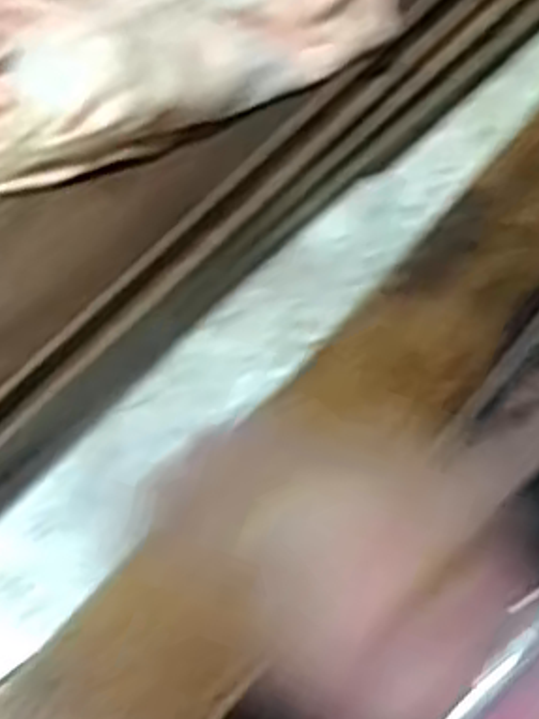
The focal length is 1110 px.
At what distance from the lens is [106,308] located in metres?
0.406

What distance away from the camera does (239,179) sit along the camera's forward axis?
0.436m

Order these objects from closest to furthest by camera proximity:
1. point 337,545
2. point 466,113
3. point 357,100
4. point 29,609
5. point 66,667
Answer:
point 337,545, point 66,667, point 29,609, point 357,100, point 466,113

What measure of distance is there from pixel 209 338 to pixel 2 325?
0.104m

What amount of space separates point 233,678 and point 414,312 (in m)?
0.160

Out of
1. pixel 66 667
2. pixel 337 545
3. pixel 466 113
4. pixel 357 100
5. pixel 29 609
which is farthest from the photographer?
pixel 466 113

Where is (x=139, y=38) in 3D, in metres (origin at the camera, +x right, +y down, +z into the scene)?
(-0.048, -0.117, 0.417)

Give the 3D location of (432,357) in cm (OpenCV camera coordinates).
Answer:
(6.1, 0.0, 43.0)

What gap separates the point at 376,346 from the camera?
0.429m

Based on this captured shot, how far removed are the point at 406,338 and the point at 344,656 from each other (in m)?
0.169

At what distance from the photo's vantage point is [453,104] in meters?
0.543

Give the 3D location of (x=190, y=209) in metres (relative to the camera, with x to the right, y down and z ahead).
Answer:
(-0.030, -0.056, 0.424)

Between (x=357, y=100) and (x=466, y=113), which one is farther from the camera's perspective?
(x=466, y=113)

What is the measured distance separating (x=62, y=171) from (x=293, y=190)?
0.104 meters

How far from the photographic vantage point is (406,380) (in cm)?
42.5

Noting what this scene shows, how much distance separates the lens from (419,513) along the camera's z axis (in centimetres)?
30.8

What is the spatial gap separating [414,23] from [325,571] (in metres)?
0.269

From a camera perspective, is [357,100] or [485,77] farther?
[485,77]

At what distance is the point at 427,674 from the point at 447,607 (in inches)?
0.76

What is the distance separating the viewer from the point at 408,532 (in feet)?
0.998

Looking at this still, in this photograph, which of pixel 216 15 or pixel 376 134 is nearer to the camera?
pixel 216 15

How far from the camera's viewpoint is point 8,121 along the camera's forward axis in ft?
1.328

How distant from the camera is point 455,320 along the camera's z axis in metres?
0.440
